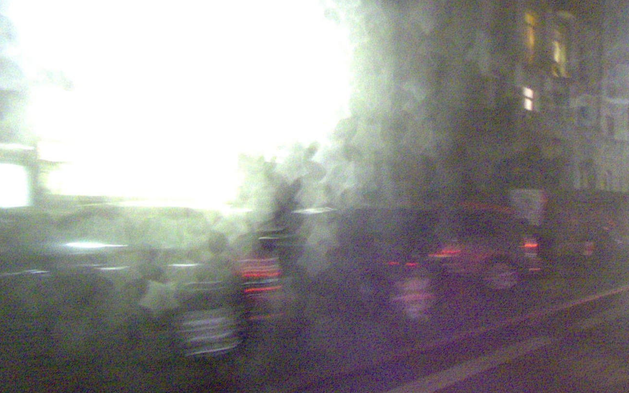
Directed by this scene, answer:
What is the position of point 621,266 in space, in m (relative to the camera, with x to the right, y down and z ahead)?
(7.44, 1.64, 11.59)

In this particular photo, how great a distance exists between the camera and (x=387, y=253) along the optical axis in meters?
6.53

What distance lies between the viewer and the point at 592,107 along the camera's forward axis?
30.0 m

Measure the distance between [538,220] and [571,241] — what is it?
1318mm

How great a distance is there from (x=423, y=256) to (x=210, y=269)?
3.14m

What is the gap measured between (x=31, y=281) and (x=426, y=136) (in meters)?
16.6

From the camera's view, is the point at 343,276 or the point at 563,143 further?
the point at 563,143

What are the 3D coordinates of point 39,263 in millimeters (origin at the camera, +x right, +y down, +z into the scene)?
(-2679, 626, 4688)

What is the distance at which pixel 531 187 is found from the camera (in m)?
13.9

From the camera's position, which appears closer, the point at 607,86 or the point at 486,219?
the point at 486,219

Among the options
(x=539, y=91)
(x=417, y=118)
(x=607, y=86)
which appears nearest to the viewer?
(x=417, y=118)

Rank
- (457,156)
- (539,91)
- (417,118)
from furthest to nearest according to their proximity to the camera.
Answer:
(539,91) > (457,156) > (417,118)

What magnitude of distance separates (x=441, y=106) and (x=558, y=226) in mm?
7752

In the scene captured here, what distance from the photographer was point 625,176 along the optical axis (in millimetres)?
33483

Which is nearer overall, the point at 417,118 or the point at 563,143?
the point at 417,118

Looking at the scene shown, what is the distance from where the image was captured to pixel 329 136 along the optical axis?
2036 cm

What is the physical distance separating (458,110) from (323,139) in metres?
5.93

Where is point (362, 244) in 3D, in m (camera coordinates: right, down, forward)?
(0.67, 0.64, 6.61)

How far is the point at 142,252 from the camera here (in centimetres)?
458

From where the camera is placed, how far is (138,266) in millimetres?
4583

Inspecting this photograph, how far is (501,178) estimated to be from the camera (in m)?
17.2

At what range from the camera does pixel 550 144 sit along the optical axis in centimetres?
2191

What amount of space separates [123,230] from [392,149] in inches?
561
